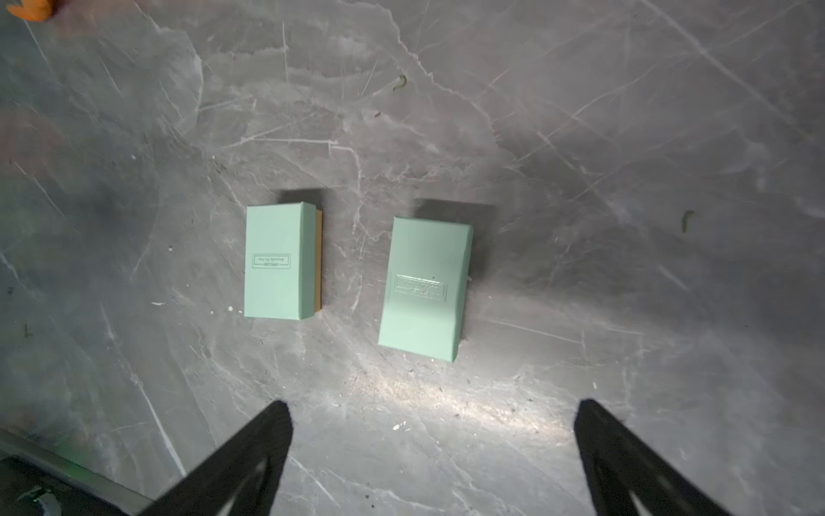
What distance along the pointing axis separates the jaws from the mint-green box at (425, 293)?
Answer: 3.6 inches
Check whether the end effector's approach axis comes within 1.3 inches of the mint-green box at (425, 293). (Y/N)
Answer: Y
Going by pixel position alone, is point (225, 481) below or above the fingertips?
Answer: below
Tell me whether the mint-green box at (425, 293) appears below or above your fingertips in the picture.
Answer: above
